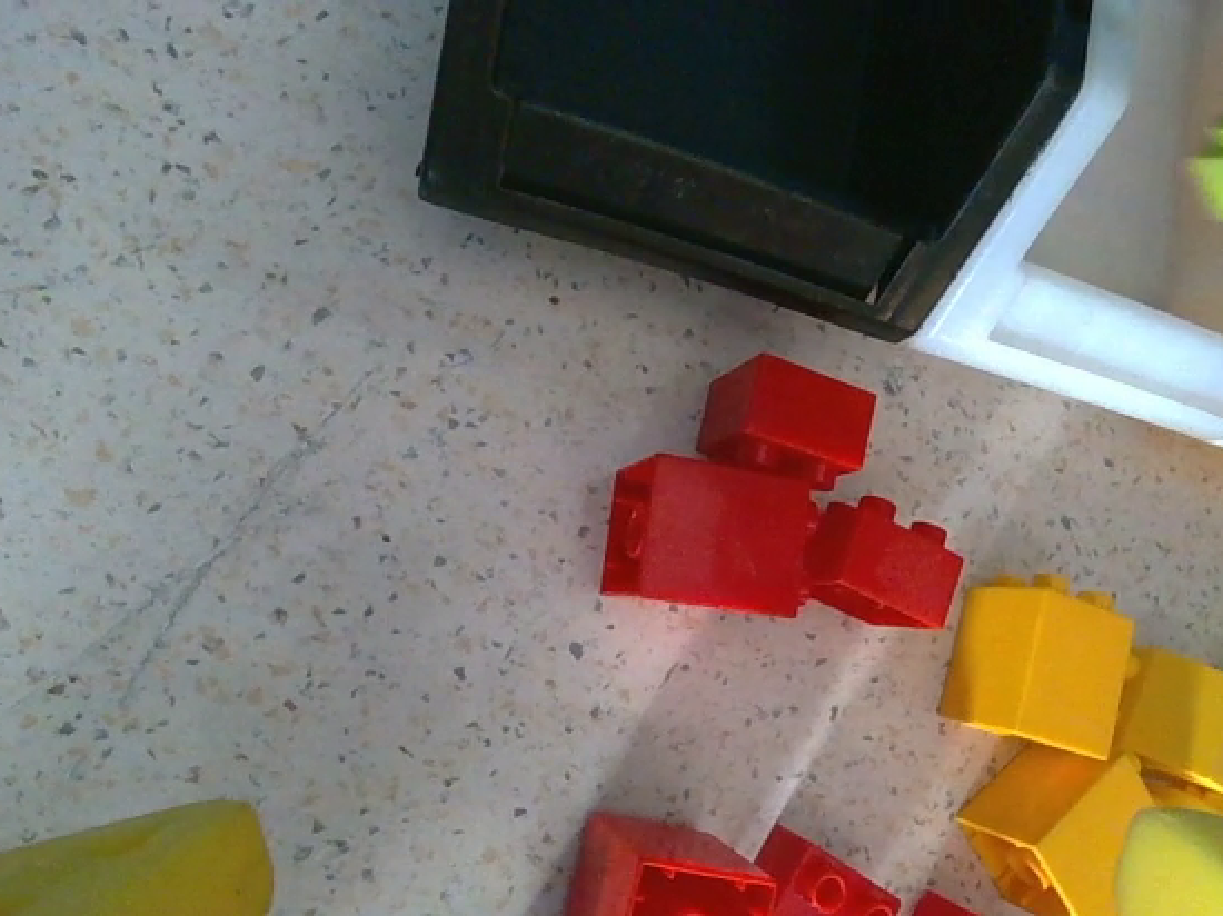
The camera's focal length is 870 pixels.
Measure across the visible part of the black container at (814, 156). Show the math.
True size ≈ 12.5 cm
Opposite edges: (421, 170), (1023, 170)
Size in the image = 1023 − 421 = 602 px
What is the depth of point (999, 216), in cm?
19.2
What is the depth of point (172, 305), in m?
0.184
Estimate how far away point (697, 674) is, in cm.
22.0
